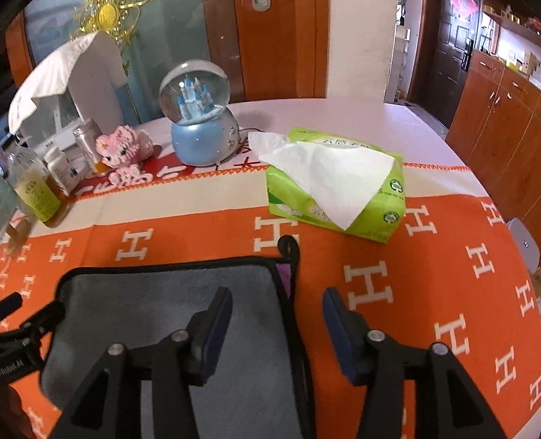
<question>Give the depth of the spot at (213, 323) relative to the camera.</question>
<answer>8.4 centimeters</answer>
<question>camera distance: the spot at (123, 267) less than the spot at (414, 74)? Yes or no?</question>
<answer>yes</answer>
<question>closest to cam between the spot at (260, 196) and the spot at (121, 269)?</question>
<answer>the spot at (121, 269)</answer>
